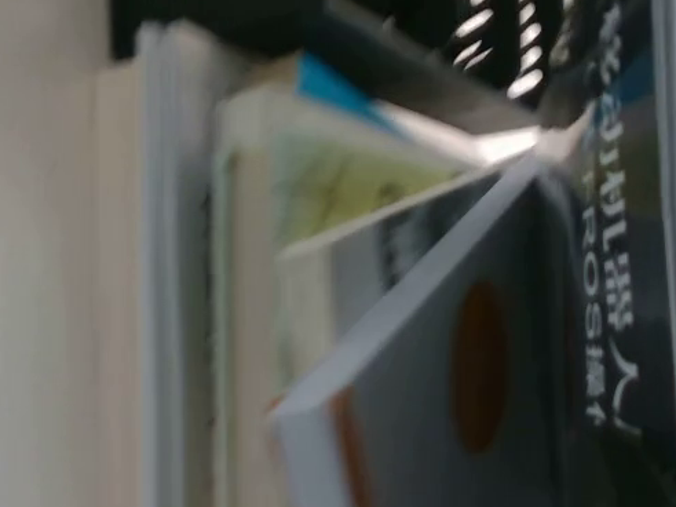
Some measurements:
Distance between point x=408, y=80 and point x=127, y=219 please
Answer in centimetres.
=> Somewhere around 13.7 cm.
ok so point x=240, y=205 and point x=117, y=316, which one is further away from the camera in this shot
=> Point x=117, y=316 is deeper.
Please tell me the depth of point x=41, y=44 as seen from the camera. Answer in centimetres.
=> About 30.0 cm.
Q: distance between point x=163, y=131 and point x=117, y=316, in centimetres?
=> It comes to 6.9 cm.
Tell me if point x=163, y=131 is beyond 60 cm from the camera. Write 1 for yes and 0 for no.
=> 0
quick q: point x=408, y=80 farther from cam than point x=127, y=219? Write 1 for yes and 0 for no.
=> 1
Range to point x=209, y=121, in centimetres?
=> Around 29.0 cm.
